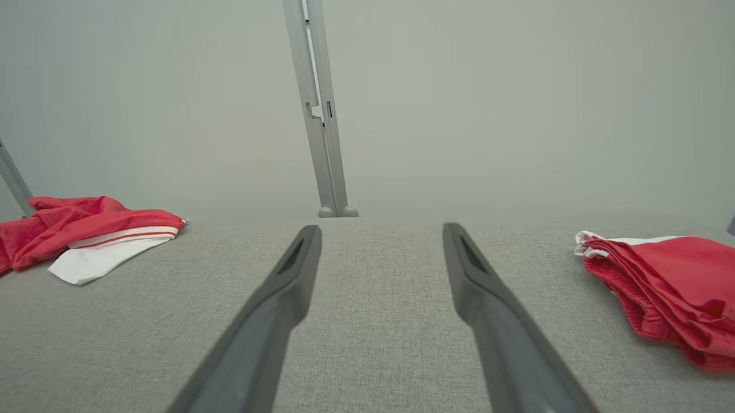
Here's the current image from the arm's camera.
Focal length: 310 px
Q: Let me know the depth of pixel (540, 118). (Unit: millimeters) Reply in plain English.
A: It's roughly 630 millimetres from the lens.
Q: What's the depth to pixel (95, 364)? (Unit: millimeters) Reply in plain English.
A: About 255 millimetres.
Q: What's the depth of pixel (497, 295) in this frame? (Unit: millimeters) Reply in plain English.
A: Looks like 76 millimetres.
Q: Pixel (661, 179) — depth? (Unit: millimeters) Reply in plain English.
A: That's 641 millimetres.
